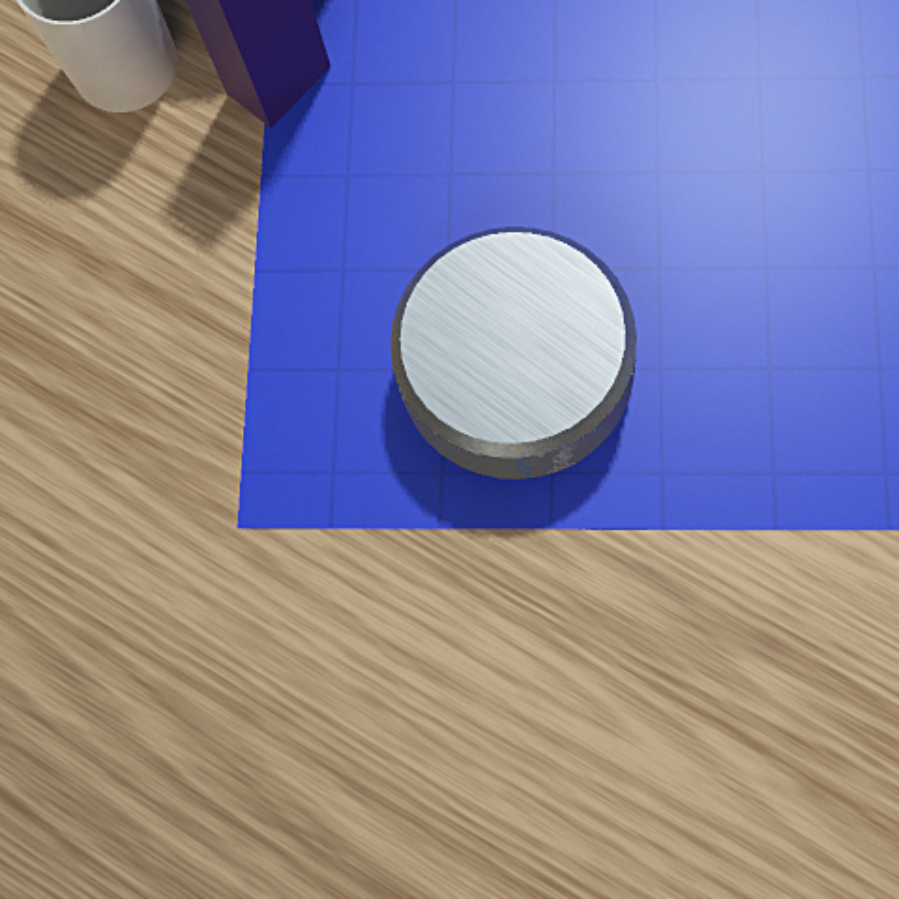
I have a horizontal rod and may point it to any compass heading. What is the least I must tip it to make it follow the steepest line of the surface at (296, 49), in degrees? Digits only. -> 90
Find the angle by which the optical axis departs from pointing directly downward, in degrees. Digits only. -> 17
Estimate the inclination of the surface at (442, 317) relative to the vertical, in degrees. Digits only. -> 90
